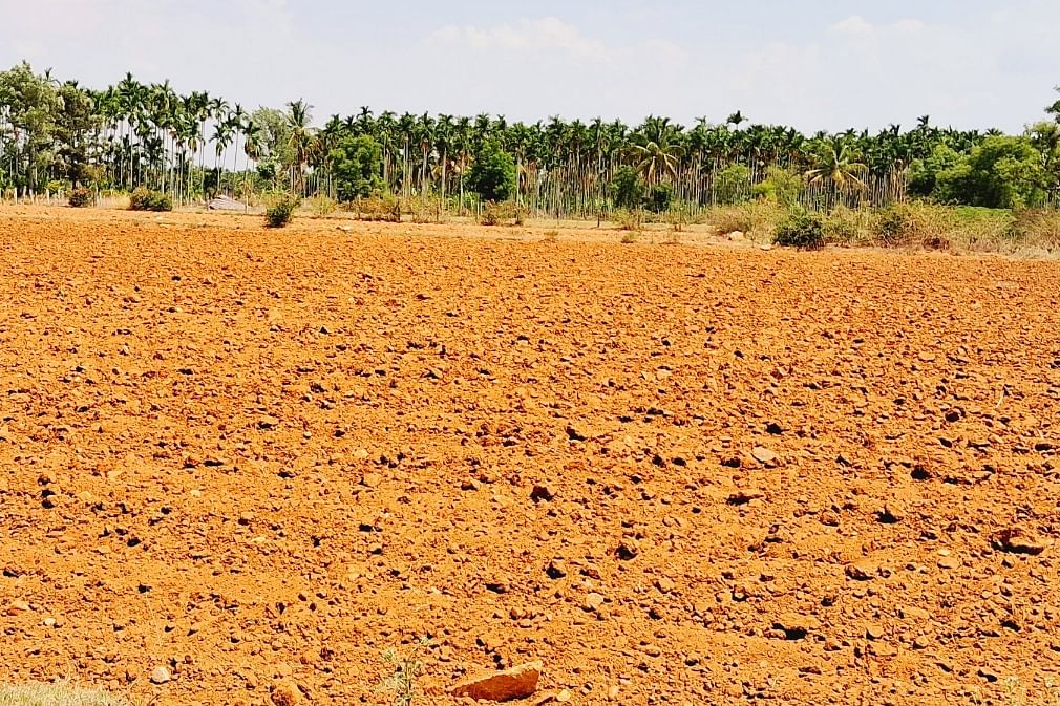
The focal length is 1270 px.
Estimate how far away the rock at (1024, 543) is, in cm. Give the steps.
Endpoints: (991, 537), (1049, 546)
Physical size ≈ 30.9 cm
Apparent size = √((1049 - 991)² + (546 - 537)²) = 59 px
Distance from the camera = focal length · physical size / apparent size = 1270 · 30.9 / 59 = 665.1 cm
